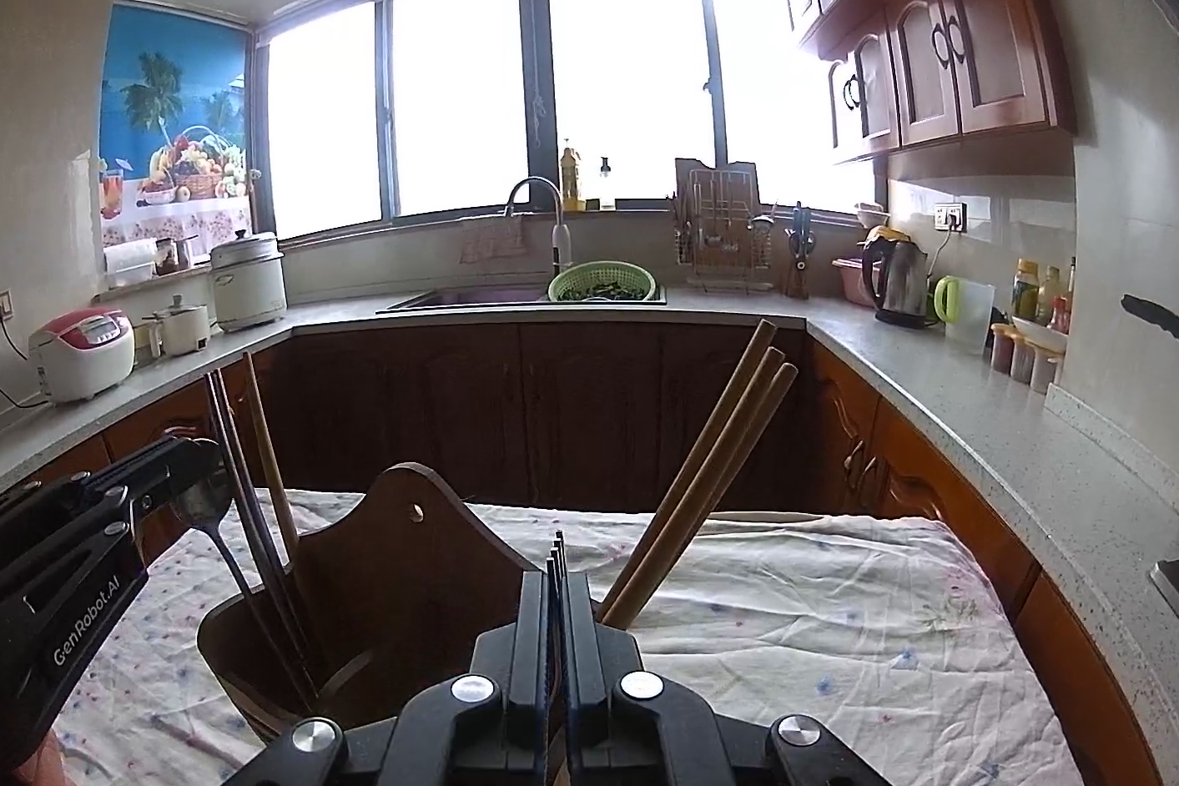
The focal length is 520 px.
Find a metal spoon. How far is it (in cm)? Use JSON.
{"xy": [207, 503], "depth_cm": 17.0}
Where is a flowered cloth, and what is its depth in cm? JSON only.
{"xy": [828, 616], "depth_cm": 32.1}
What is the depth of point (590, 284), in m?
1.527
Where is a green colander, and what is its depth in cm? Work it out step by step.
Position in the image: (603, 284)
Opposite edges: (550, 282), (655, 280)
Apparent size = √((655 - 550)² + (282 - 280)²) = 105 px
Physical size ≈ 31.0 cm
Depth = focal length × physical size / apparent size = 520 × 31.0 / 105 = 153.5 cm
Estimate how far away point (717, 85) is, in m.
1.466
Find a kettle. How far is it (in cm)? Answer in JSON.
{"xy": [899, 275], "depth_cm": 102.7}
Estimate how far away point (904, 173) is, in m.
1.302
